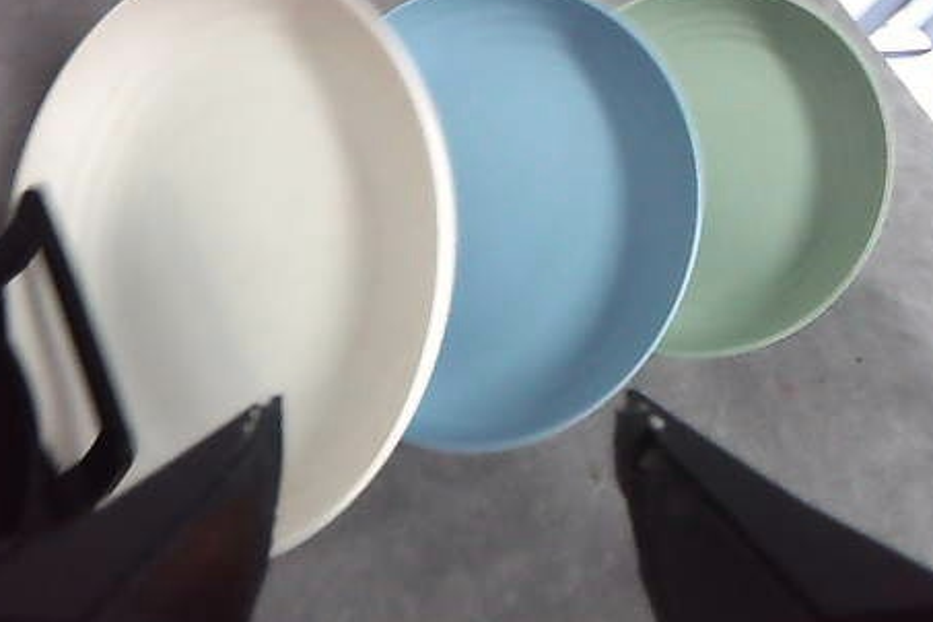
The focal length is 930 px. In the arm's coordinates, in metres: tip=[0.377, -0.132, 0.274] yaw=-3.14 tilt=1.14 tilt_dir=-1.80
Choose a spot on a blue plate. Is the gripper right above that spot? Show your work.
Blue plate: at (557, 106)
Where the gripper would land: below the image
Gap right in the image ≈ 0.105 m
Gap up in the image ≈ 0.240 m
Image right, in the arm's axes = (cos(yaw), sin(yaw)) = (cos(-3.14), sin(-3.14)) = (-1.000, -0.002)
Image up, in the arm's axes = (-sin(yaw), cos(yaw)) = (0.002, -1.000)
Move = gap right × image right + gap up × image up = 0.105 × (-1.000, -0.002) + 0.240 × (0.002, -1.000) = (-0.105, -0.240) m
New position = tip + move = (0.377, -0.132) + (-0.105, -0.240) = (0.272, -0.372) m
Length of the move = √((-0.105)² + (-0.240)²) = 0.262 m
Lined up (within 0.02 m)? 0.262 ≥ 0.02, so no
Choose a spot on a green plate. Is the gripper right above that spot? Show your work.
Green plate: at (781, 99)
Where the gripper would land: below the image
Gap right in the image ≈ 0.243 m
Gap up in the image ≈ 0.310 m
Image right, in the arm's axes = (cos(yaw), sin(yaw)) = (cos(-3.14), sin(-3.14)) = (-1.000, -0.002)
Image up, in the arm's axes = (-sin(yaw), cos(yaw)) = (0.002, -1.000)
Move = gap right × image right + gap up × image up = 0.243 × (-1.000, -0.002) + 0.310 × (0.002, -1.000) = (-0.242, -0.310) m
New position = tip + move = (0.377, -0.132) + (-0.242, -0.310) = (0.135, -0.442) m
Length of the move = √((-0.242)² + (-0.310)²) = 0.393 m
Lined up (within 0.02 m)? 0.393 ≥ 0.02, so no
